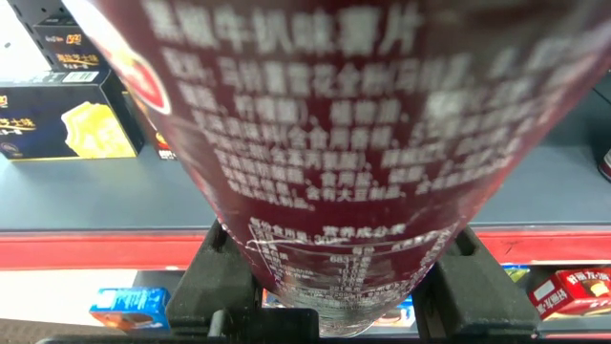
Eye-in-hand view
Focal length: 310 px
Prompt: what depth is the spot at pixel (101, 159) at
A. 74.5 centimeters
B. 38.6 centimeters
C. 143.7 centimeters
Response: B

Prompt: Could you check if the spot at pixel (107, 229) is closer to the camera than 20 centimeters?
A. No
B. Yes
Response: A

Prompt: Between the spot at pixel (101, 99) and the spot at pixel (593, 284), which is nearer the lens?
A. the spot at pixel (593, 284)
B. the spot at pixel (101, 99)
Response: B

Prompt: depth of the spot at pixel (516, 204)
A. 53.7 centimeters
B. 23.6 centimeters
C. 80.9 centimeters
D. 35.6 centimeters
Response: D

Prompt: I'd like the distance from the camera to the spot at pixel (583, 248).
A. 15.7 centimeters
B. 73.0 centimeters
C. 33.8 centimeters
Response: C

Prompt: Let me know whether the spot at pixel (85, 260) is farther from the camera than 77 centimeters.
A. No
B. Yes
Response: A

